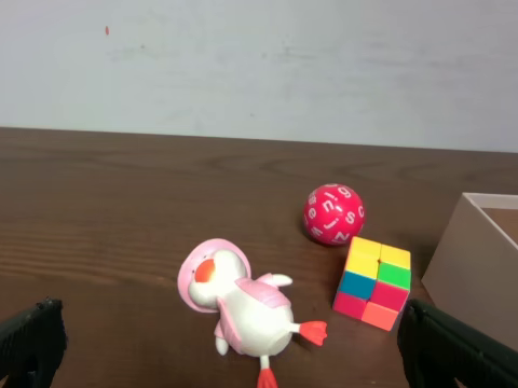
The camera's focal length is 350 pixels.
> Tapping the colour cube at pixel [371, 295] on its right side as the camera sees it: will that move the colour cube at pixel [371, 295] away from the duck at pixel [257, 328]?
no
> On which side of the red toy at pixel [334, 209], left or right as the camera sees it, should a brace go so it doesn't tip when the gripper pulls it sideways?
left
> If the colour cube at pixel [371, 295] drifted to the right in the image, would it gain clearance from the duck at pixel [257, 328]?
yes
